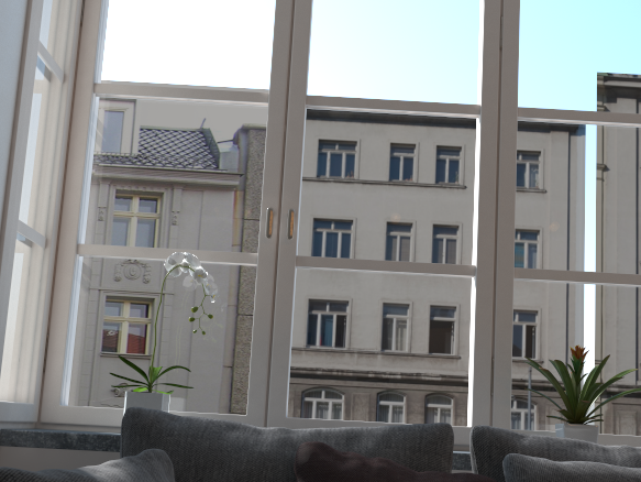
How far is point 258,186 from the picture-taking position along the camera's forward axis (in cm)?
6066

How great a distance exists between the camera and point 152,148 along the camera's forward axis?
203 ft

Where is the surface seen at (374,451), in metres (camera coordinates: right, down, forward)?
(0.13, 0.51, 2.33)

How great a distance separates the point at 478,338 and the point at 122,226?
60.1m

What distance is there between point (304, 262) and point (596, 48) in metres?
25.7

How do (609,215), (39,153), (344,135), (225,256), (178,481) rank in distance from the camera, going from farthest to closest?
1. (344,135)
2. (609,215)
3. (39,153)
4. (225,256)
5. (178,481)

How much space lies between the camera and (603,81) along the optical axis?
176 feet

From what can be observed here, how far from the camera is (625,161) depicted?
52788mm

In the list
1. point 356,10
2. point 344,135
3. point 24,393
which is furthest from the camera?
point 344,135

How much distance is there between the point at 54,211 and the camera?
303cm

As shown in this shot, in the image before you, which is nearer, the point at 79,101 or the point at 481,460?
the point at 481,460

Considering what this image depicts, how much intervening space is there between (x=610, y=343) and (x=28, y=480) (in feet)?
173

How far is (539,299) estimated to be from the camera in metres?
55.9

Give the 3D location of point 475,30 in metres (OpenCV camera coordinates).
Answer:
(4.53, -6.14, 28.33)

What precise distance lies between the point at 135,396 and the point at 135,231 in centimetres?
5984

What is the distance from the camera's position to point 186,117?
203 ft

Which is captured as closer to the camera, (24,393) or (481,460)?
(481,460)

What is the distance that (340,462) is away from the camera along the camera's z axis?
224 centimetres

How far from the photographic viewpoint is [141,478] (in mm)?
2113

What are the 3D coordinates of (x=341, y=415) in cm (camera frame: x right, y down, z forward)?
(126, 1047, 5827)

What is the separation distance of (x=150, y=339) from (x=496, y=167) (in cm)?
5871

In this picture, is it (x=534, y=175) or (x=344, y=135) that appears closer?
(x=534, y=175)

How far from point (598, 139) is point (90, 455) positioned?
2114 inches
